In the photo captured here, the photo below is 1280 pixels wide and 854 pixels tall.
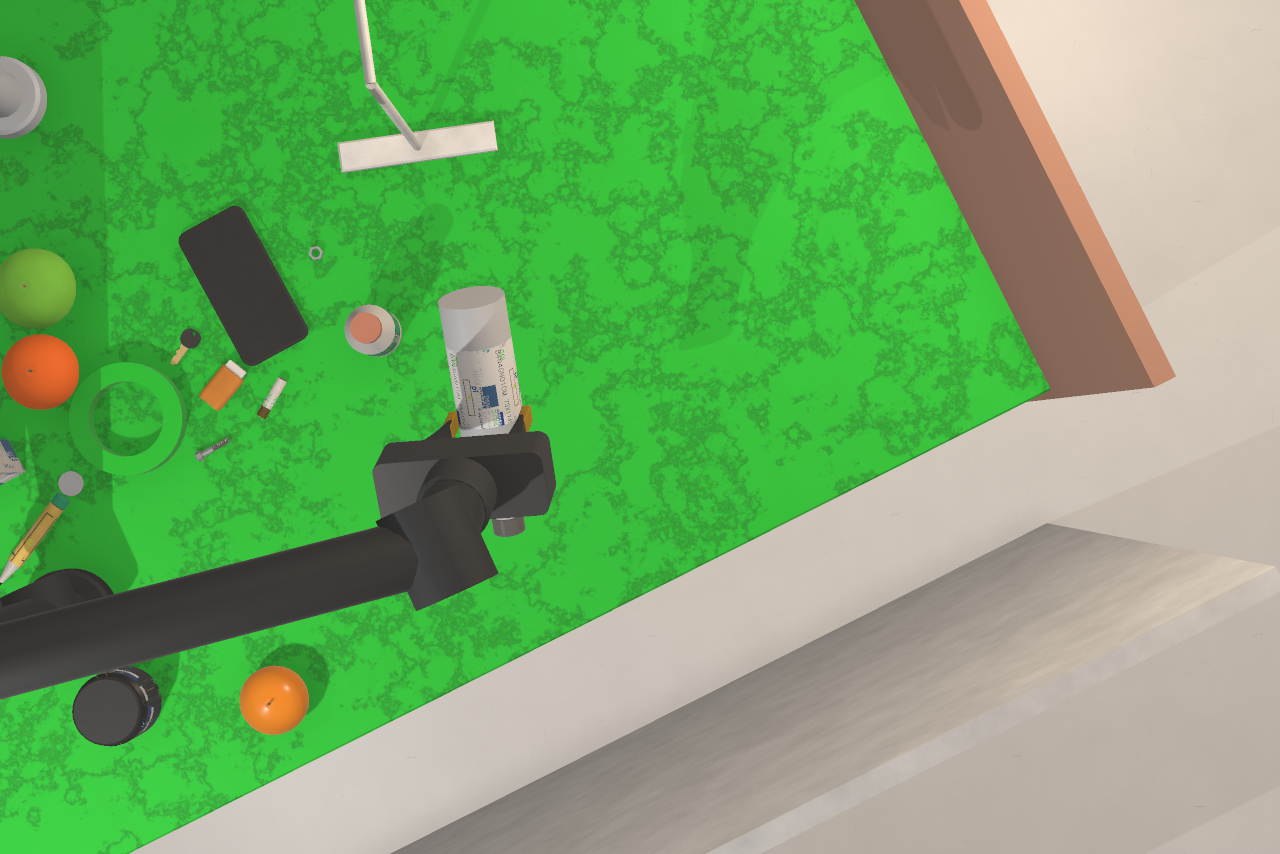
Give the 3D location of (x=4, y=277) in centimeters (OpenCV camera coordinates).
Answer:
(-62.9, -14.8, 231.7)

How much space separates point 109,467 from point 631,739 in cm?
83.6

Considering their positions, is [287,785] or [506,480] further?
[287,785]

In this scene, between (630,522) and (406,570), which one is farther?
(630,522)

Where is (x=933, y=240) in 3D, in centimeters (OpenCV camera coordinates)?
(29.9, -19.0, 238.5)

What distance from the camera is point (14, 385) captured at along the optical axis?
2.320m

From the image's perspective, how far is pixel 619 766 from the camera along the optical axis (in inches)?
106.83

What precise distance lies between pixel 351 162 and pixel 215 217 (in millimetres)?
149

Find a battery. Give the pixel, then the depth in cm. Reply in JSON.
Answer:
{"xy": [271, 398], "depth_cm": 237.4}

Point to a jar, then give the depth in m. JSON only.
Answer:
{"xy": [116, 706], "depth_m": 2.286}

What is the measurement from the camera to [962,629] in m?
2.435

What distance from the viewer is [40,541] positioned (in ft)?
7.793

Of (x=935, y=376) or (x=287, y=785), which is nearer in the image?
(x=935, y=376)

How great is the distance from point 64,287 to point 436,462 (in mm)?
554

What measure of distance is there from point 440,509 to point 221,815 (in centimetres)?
126.2

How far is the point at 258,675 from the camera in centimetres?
233.3

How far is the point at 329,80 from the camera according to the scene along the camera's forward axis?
2387mm

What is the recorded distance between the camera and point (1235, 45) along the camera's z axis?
2993mm

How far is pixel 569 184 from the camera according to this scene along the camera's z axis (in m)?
2.386
